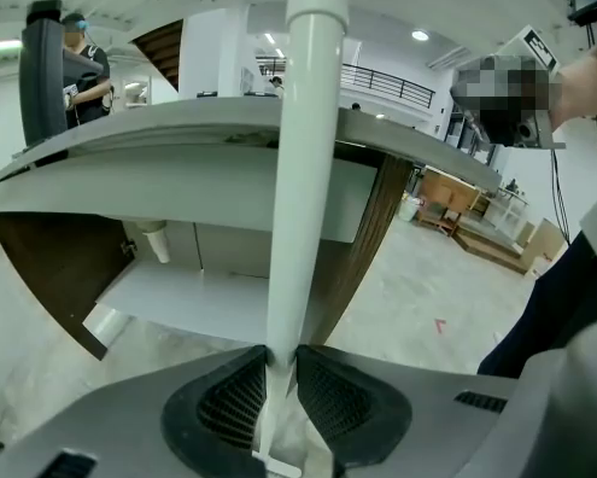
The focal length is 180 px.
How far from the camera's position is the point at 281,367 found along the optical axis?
9.9 centimetres

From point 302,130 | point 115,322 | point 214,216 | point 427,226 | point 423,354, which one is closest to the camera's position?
point 302,130

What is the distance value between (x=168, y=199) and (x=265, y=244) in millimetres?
572

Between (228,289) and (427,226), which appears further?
(427,226)

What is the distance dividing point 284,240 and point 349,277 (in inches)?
3.40

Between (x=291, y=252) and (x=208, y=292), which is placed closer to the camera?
(x=291, y=252)

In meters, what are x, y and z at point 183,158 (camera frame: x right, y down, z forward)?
(-0.066, -0.049, 0.091)

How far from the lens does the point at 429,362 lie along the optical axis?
27.66 inches

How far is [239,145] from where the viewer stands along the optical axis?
91mm

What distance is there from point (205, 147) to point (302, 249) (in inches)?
3.07

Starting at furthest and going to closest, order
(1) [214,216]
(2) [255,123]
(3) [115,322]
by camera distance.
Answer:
(3) [115,322]
(1) [214,216]
(2) [255,123]

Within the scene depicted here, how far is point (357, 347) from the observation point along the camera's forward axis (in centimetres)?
74.8

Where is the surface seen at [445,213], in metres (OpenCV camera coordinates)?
(2.044, -0.397, 2.211)

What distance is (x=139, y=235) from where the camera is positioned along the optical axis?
2.000ft

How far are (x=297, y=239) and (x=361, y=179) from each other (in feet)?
0.194

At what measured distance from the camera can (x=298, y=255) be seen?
76 millimetres

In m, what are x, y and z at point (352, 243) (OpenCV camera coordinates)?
(0.038, 0.003, 0.127)

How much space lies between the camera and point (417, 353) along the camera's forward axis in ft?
2.454

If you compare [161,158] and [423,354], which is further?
[423,354]

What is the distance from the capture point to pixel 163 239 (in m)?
0.323

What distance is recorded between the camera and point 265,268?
721mm

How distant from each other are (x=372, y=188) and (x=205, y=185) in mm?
101
